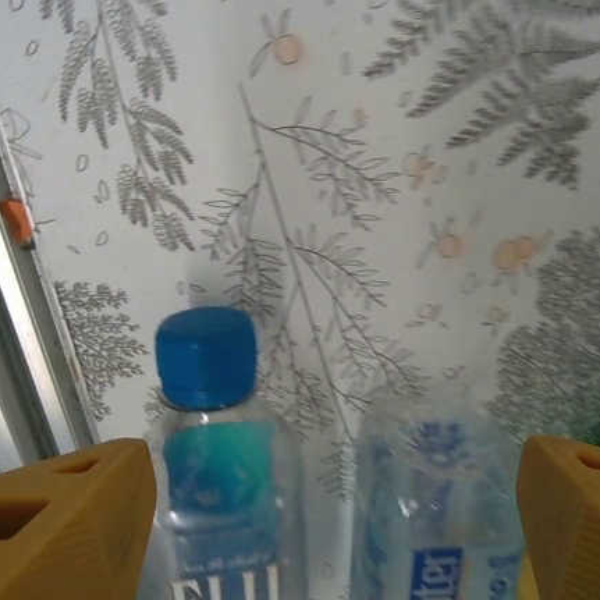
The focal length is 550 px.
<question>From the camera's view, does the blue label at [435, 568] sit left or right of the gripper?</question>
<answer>right</answer>
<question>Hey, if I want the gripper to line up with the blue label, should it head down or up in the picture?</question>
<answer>down</answer>
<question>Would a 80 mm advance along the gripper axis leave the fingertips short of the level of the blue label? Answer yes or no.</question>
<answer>no</answer>
